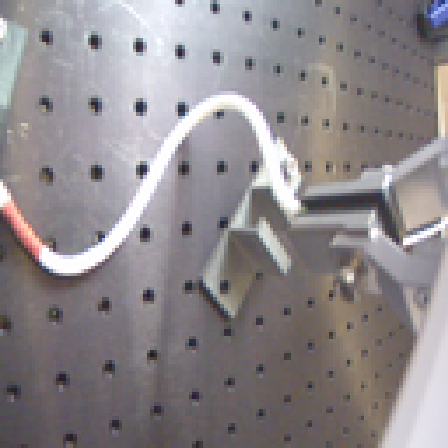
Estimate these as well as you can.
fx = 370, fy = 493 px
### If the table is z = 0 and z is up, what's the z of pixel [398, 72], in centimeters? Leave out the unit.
0.0

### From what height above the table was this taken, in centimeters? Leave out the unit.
17.7

